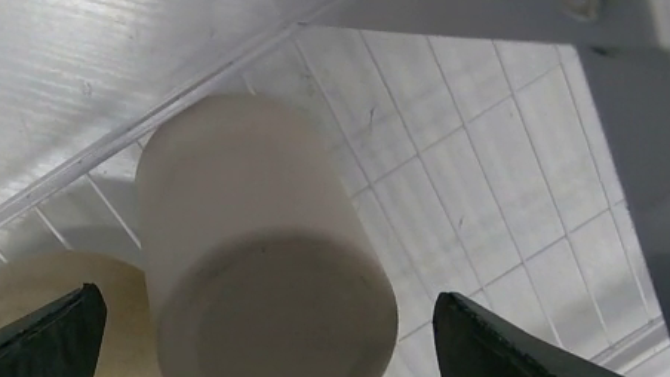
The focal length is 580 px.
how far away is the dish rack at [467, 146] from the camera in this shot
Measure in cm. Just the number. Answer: 32.3
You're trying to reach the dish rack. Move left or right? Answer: right
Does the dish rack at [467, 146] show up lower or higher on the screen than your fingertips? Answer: higher
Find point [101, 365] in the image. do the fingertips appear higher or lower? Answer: higher
